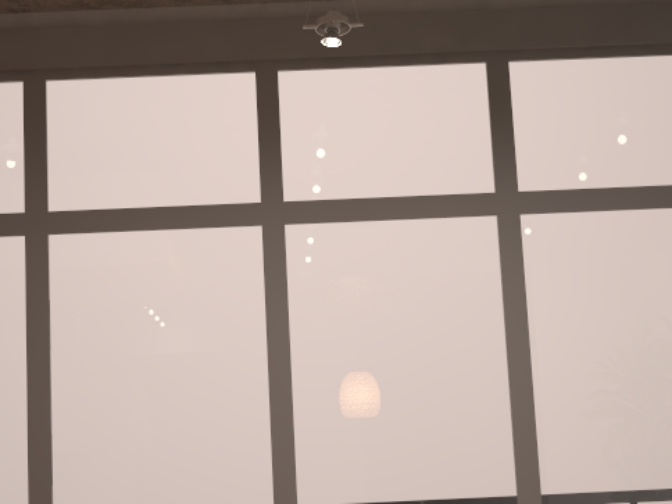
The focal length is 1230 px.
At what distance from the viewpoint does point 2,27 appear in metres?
5.40

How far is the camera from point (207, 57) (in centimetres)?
536

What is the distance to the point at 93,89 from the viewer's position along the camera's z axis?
5.36 metres

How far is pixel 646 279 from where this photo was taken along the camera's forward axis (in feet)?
17.4

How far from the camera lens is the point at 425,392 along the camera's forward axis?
5199mm

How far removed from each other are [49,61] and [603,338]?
2.68 m

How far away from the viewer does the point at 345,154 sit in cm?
535

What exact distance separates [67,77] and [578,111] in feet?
7.38

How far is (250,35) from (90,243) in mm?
1148

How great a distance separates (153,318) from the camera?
520 cm

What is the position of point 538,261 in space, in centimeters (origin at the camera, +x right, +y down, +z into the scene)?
(87, 4, 531)

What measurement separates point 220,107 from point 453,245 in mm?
1181

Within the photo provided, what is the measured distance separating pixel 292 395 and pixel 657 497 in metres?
1.59

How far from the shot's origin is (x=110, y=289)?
17.1 feet

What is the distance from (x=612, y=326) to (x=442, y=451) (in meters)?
0.91

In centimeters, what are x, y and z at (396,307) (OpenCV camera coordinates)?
(26, 24, 525)

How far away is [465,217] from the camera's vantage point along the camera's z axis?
5.33 metres

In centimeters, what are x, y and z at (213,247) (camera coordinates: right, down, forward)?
(-53, -2, 526)
